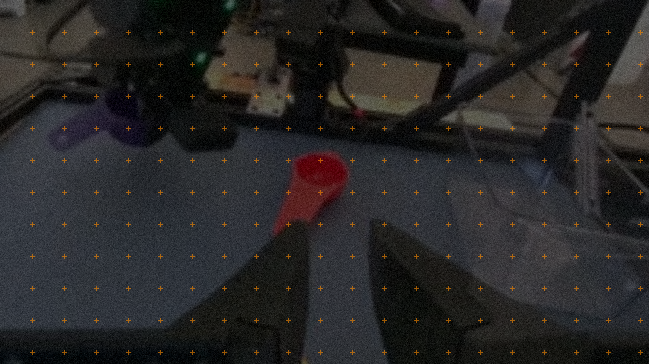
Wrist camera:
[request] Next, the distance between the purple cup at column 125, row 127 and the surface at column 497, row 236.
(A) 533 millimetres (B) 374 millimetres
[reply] B
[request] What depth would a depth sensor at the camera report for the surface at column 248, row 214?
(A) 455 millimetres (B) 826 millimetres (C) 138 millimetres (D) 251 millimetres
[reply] A
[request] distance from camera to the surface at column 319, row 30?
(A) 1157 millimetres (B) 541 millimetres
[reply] B
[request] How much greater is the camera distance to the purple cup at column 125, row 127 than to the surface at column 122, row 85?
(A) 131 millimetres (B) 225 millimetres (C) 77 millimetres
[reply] C
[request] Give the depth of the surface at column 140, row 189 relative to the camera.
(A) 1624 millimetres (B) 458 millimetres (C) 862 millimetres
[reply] B
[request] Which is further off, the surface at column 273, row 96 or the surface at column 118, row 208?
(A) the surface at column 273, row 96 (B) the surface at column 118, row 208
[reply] A
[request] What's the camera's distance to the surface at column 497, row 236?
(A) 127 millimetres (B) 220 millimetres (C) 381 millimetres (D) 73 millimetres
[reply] C
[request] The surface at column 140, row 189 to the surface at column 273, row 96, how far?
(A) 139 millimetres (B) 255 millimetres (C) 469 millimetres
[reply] B
